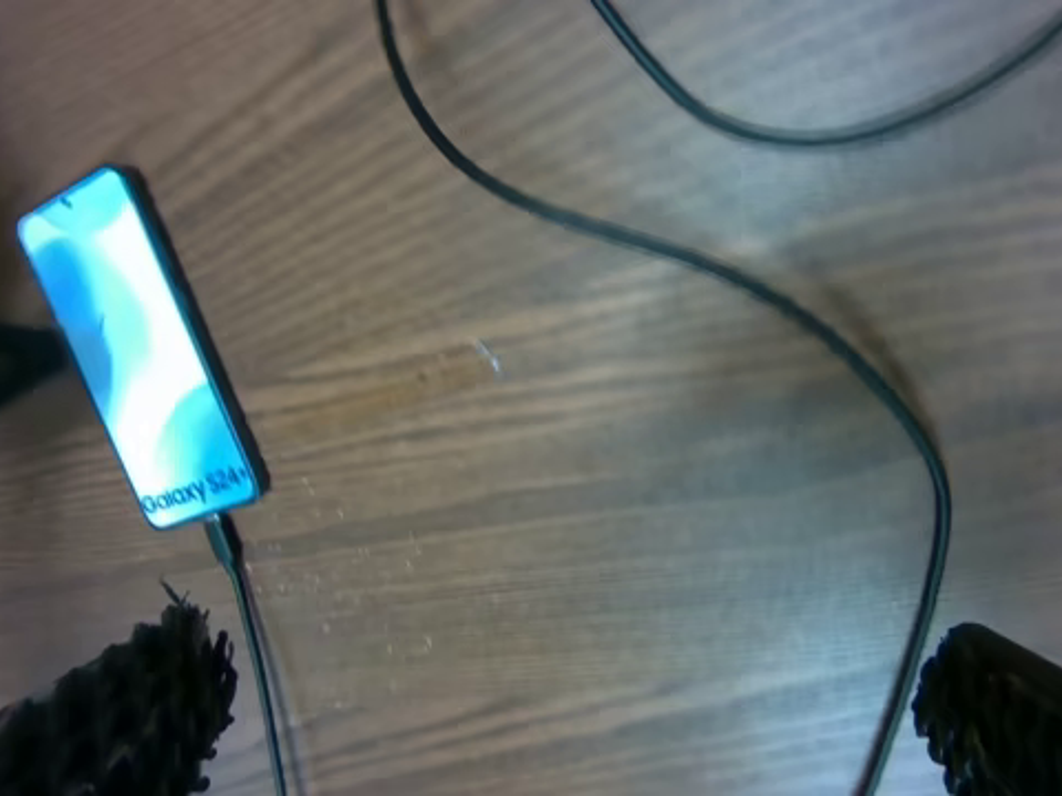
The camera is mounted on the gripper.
Query: How long is the phone at (96, 242) at its longest point? Tell me briefly.
Result: Approximately 156 mm.
Query: please estimate depth for the phone at (96, 242)
Tell me briefly.
Result: I'd say 314 mm.
